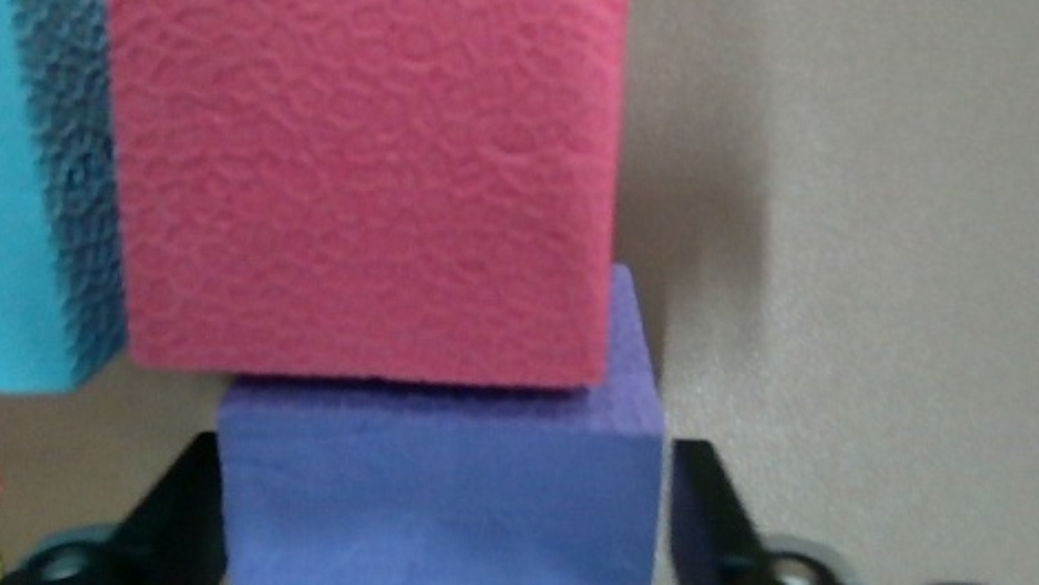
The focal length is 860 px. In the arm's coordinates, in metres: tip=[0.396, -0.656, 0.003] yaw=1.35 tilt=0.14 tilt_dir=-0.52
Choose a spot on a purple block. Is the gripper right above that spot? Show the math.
Purple block: at (437, 517)
Where the gripper would land: (456, 495)
Error right in the image: about 0.003 m
Error up in the image: about 0.025 m (measured in the arm's xy plane; from this camera angle, the point appears below the landing spot)
Image right, in the arm's axes = (cos(yaw), sin(yaw)) = (cos(1.35), sin(1.35)) = (0.219, 0.976)
Image up, in the arm's axes = (-sin(yaw), cos(yaw)) = (-0.976, 0.219)
Move = error right * image right + error up * image up = 0.003 * (0.219, 0.976) + 0.025 * (-0.976, 0.219) = (-0.024, 0.008) m
Target = tip + move = (0.396, -0.656) + (-0.024, 0.008) = (0.372, -0.648) m
Length of the move = sqrt((-0.024)^2 + 0.008^2) = 0.025 m
Lined up (within 0.02 m)? 0.025 >= 0.02, so no
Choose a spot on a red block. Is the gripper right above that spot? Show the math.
Red block: at (359, 140)
Where the gripper would land: (456, 495)
Error right in the image: about -0.003 m
Error up in the image: about 0.079 m
Image right, in the arm's axes = (cos(yaw), sin(yaw)) = (cos(1.35), sin(1.35)) = (0.219, 0.976)
Image up, in the arm's axes = (-sin(yaw), cos(yaw)) = (-0.976, 0.219)
Move = error right * image right + error up * image up = -0.003 * (0.219, 0.976) + 0.079 * (-0.976, 0.219) = (-0.078, 0.014) m
Target = tip + move = (0.396, -0.656) + (-0.078, 0.014) = (0.318, -0.642) m
Length of the move = sqrt((-0.078)^2 + 0.014^2) = 0.079 m
Lined up (within 0.02 m)? 0.079 >= 0.02, so no
